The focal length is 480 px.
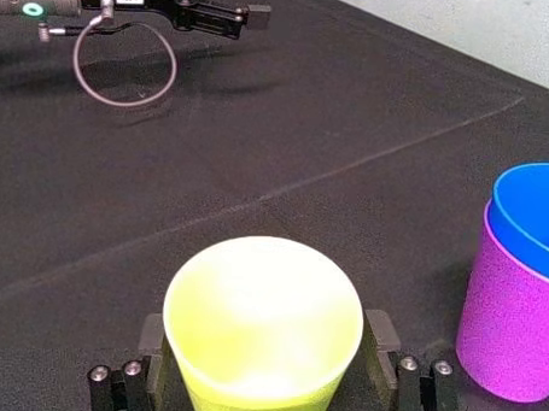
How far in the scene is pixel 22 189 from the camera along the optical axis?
1.052 ft

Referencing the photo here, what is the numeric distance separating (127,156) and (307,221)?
15.0 centimetres

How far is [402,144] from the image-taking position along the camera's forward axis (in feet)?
1.278

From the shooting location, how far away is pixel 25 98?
42.4 cm

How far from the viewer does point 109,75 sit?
465 mm

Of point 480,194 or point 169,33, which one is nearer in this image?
point 480,194

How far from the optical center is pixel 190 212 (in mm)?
312

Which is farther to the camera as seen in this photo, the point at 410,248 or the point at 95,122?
the point at 95,122

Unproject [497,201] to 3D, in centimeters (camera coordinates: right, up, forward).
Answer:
(8.4, 0.2, 18.6)

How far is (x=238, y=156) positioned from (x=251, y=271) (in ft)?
0.652

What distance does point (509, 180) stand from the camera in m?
0.203

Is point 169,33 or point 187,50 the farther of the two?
point 169,33

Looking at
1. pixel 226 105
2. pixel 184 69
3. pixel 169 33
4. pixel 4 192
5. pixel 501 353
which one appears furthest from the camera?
pixel 169 33

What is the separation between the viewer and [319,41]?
0.557 meters

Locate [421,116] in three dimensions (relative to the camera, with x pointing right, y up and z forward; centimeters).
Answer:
(12.9, 7.9, 42.7)

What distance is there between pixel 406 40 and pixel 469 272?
0.372 m

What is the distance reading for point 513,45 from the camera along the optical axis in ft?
2.523

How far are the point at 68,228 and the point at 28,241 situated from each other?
0.025 meters

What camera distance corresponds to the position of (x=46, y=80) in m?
0.454

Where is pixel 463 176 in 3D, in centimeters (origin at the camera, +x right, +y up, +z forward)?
(13.8, 2.2, 35.9)

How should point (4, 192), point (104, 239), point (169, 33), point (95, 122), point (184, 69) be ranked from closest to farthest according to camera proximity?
point (104, 239) < point (4, 192) < point (95, 122) < point (184, 69) < point (169, 33)

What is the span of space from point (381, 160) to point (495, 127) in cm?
12.0

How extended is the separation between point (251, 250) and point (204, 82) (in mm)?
325
